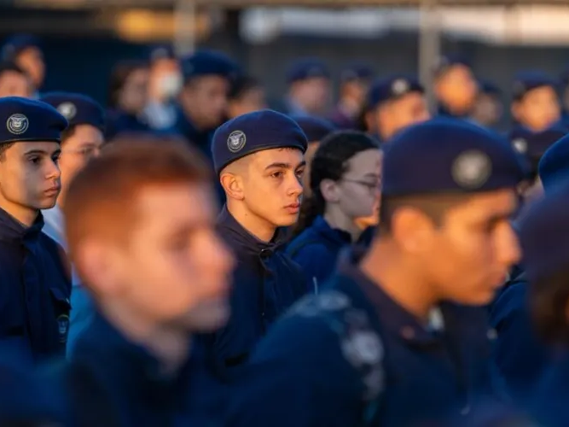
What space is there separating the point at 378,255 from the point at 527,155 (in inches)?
411

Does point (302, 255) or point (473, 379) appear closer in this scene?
point (473, 379)

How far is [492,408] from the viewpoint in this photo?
5774 mm

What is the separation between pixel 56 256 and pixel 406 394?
541 cm

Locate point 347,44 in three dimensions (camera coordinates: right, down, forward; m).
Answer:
(1.07, -2.86, 41.95)

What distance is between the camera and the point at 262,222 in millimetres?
10820

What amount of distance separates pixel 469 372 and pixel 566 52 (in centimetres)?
3294

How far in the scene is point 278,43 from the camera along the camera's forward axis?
40.8 m

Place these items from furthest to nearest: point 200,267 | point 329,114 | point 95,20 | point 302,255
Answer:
point 95,20
point 329,114
point 302,255
point 200,267

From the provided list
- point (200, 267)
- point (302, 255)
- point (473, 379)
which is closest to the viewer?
point (200, 267)

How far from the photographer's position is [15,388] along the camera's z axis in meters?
4.91

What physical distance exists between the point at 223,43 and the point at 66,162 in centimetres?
2632

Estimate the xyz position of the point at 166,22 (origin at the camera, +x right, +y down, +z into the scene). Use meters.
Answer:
(-2.12, -3.44, 44.58)

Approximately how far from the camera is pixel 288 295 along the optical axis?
34.2ft

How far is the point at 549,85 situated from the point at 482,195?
17.1 meters

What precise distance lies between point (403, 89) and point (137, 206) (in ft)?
51.7

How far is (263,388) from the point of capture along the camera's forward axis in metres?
5.52

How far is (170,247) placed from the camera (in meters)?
5.22

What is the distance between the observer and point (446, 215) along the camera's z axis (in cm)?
609

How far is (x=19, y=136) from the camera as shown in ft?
35.4

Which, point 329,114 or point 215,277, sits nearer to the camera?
point 215,277

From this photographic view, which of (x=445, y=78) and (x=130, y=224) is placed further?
(x=445, y=78)

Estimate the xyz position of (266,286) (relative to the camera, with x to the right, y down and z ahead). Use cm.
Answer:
(-7, 30, 1024)
